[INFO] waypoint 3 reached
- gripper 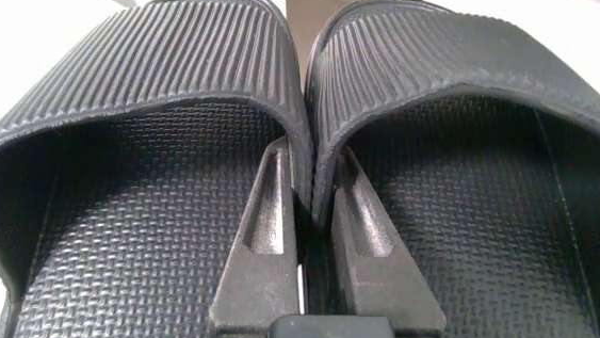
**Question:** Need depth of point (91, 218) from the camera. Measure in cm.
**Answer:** approximately 13.5 cm

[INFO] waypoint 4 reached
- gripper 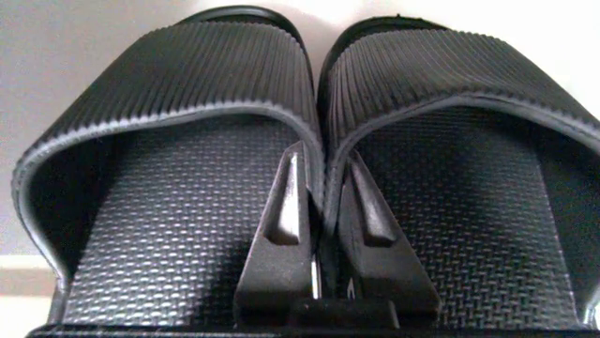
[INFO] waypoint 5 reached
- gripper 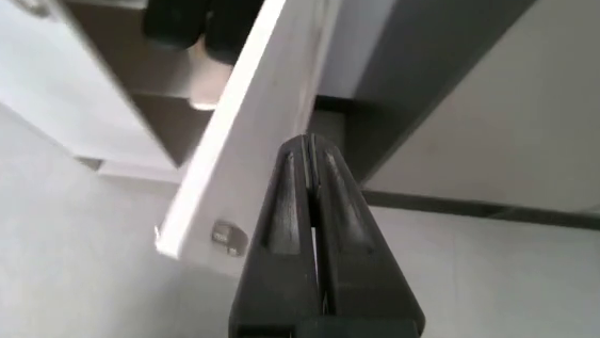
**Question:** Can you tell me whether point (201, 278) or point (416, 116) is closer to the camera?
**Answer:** point (416, 116)

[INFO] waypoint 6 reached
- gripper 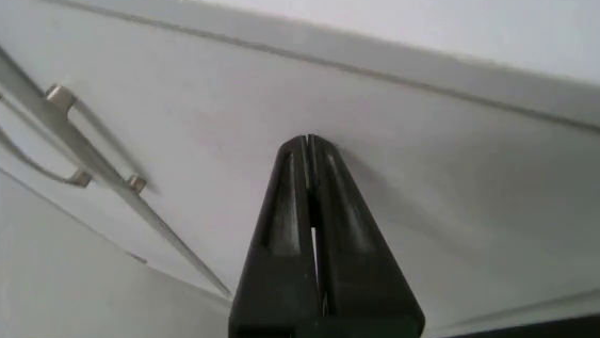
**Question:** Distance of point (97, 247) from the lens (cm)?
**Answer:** approximately 87.1 cm

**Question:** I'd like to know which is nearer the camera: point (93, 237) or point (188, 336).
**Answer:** point (188, 336)

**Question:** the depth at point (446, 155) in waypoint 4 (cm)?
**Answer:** approximately 20.4 cm

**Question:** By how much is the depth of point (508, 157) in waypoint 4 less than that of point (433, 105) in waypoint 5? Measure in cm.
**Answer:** 29.4 cm

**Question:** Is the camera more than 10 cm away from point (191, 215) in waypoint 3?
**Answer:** yes

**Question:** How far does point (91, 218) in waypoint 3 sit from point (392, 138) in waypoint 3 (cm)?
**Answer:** approximately 13.8 cm

